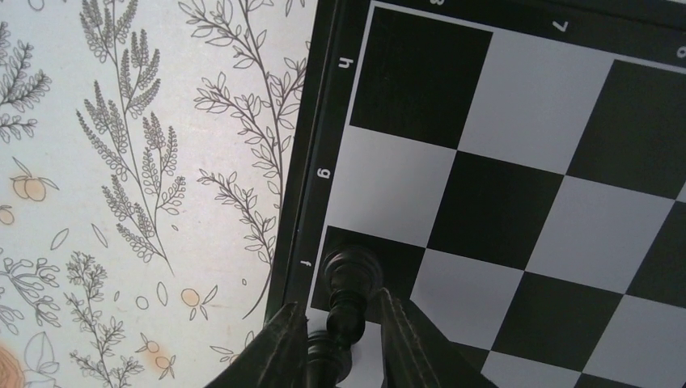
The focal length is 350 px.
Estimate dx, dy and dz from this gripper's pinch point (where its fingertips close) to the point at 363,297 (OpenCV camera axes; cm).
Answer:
(0.4, -0.4, 0.7)

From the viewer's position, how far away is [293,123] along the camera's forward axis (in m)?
0.12

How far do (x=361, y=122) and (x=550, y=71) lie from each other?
0.05 metres

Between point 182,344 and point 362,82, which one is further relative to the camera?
point 182,344

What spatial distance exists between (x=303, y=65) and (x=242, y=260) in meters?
0.08

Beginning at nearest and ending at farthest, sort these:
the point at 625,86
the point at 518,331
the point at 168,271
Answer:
the point at 625,86 → the point at 518,331 → the point at 168,271

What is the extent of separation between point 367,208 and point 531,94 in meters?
0.06

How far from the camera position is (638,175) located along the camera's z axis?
9.7cm

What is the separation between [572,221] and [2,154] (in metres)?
0.20

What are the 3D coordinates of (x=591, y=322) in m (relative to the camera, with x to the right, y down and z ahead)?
(0.080, 0.041, 0.111)

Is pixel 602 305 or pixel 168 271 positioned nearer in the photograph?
pixel 602 305

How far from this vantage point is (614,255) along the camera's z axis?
0.341 ft

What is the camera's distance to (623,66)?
0.293ft

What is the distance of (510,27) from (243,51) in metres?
0.08

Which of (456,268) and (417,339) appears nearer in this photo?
(417,339)

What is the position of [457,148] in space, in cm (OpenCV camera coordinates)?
(3.2, -1.4, 9.9)

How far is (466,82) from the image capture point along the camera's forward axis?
3.70 inches

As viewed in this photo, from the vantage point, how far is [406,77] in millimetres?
95

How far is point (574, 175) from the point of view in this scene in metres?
0.10

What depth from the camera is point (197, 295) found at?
14.3 centimetres

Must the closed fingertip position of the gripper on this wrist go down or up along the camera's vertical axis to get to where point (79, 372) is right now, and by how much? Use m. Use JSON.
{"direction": "down", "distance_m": 0.049}

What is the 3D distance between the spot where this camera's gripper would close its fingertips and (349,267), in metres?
0.02

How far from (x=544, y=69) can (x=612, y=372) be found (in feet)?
0.34

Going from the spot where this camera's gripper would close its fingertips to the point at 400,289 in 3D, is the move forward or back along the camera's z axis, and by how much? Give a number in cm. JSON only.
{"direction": "forward", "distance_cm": 1.9}

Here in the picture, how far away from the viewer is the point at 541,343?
11.5 centimetres

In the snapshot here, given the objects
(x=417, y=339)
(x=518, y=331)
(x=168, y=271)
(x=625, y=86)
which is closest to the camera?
(x=417, y=339)

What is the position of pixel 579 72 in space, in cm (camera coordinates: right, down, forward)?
(6.2, -3.3, 9.1)
